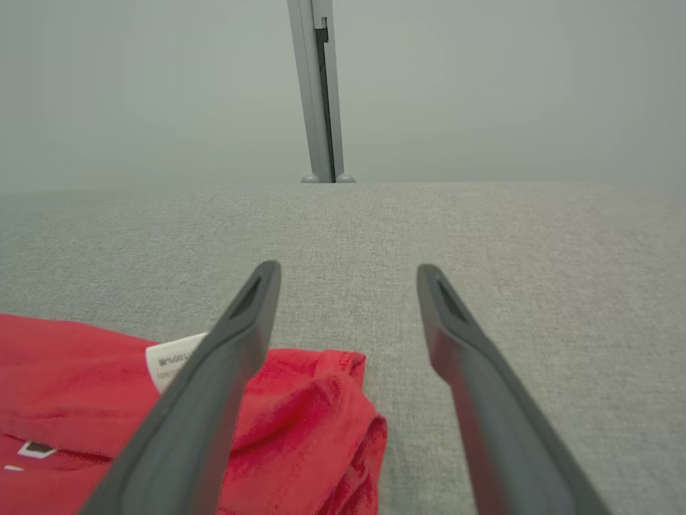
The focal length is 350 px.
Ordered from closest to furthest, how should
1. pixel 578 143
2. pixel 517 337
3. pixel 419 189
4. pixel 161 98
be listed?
pixel 517 337 → pixel 419 189 → pixel 578 143 → pixel 161 98

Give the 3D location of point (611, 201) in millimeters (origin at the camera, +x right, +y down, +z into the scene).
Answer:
(253, -53, 315)

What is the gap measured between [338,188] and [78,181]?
71.1cm

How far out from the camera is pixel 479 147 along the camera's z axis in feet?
1.97

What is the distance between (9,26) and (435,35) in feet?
2.44

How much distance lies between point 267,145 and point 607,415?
25.09 inches

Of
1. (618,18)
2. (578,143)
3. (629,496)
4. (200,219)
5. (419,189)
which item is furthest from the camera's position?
(578,143)

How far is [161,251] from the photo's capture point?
0.924ft

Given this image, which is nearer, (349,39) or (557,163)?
(349,39)

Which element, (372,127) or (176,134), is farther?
(176,134)

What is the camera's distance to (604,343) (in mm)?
185

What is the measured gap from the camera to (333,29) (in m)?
0.53

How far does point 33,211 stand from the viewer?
0.38m

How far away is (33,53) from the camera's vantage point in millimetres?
616

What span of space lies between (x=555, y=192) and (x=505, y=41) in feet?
1.01

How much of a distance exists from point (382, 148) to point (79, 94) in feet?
1.91

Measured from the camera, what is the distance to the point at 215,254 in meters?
0.27

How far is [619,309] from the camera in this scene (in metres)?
0.20

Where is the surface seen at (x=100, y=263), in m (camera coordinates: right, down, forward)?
(-0.191, 0.005, 0.275)

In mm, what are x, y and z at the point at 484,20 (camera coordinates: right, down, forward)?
(206, -346, 489)

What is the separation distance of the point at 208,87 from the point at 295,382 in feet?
1.98

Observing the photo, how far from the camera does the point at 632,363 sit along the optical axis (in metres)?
0.17

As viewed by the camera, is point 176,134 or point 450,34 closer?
point 450,34
